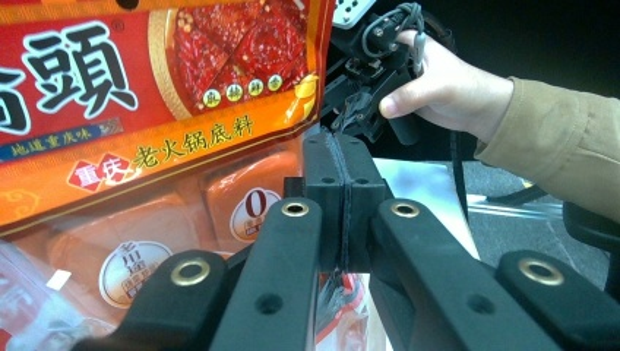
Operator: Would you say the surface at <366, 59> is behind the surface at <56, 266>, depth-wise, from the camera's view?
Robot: Yep
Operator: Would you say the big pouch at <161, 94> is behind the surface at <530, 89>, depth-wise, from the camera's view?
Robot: Nope
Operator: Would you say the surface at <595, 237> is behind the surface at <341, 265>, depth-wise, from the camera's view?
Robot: Yep
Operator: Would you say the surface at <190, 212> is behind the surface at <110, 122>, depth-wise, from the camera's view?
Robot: Yep
